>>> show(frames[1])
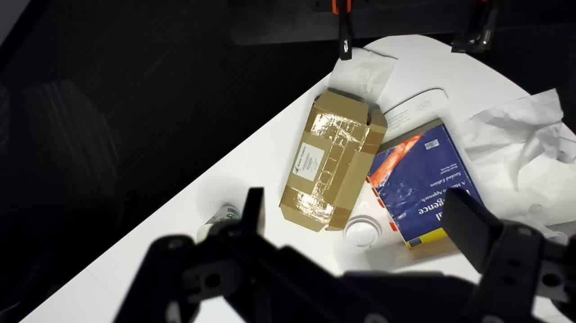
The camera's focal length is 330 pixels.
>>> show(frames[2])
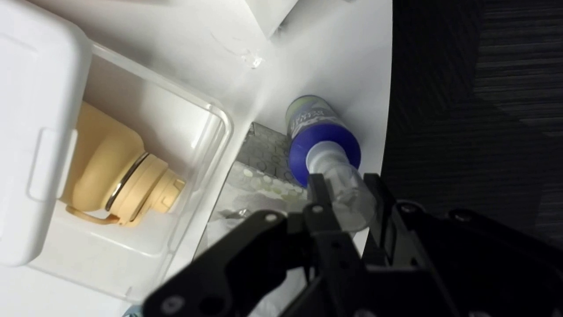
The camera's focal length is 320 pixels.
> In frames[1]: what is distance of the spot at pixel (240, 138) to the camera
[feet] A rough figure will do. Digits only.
5
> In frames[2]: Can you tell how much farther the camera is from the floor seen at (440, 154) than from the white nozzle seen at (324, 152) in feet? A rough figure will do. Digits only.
3
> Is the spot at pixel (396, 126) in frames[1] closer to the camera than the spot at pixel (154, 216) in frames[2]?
no
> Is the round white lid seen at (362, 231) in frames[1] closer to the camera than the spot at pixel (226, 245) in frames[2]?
no
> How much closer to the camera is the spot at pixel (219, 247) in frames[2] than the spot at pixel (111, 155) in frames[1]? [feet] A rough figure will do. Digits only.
6
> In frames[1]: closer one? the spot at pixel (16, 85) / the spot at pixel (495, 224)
spot at pixel (495, 224)
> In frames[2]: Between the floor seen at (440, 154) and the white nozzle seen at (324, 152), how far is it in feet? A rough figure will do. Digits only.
4
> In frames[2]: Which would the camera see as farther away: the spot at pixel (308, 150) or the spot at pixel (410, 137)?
spot at pixel (410, 137)
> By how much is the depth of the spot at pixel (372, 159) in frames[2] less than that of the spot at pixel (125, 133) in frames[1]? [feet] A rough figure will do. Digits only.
4
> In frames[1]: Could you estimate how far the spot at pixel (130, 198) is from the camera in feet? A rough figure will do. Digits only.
6
